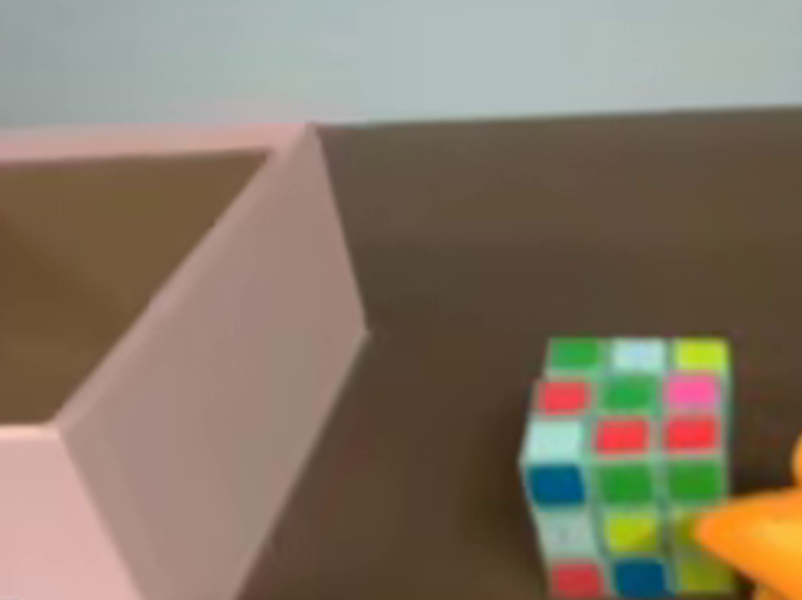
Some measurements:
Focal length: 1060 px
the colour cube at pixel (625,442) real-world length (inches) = 3.1
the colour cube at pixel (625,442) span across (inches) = 2.2
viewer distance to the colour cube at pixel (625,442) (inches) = 11.6
